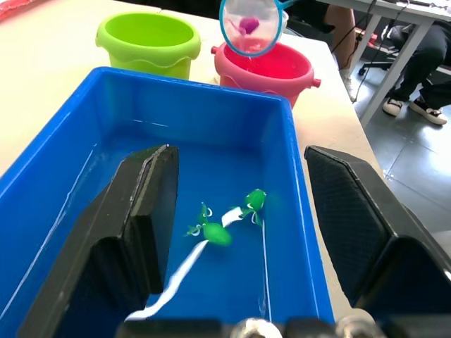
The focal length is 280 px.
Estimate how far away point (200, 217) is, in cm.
22.4
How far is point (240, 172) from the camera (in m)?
0.278
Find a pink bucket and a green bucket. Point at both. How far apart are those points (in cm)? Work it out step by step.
Pink bucket: at (282, 72), depth ≈ 37.2 cm
Green bucket: at (149, 36), depth ≈ 37.3 cm
Gap in the image plane ≈ 18.6 cm
Depth gap = 37.3 - 37.2 = 0.1 cm
Distance = sqrt(gap in the image plane^2 + depth gap^2) = sqrt(18.6^2 + 0.1^2) = 18.6 cm
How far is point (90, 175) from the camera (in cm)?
24.5
